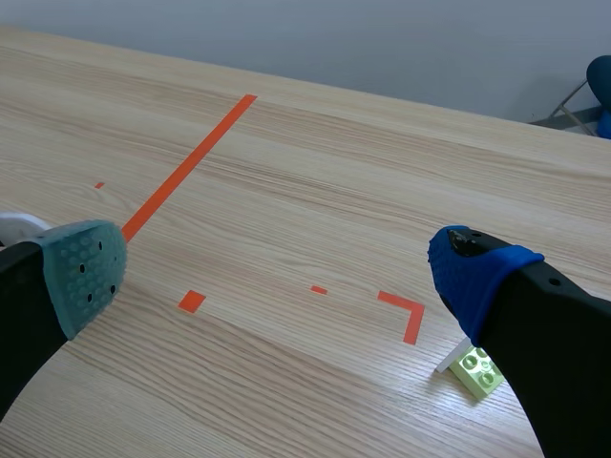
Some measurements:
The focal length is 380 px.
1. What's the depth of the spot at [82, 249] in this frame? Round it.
9 centimetres
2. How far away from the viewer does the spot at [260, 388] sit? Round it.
30 centimetres
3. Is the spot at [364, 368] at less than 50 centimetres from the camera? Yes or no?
Yes
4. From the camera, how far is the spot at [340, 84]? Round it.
116 centimetres
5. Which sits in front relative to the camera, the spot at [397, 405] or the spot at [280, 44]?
The spot at [397, 405]
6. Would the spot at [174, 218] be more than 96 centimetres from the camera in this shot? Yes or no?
No
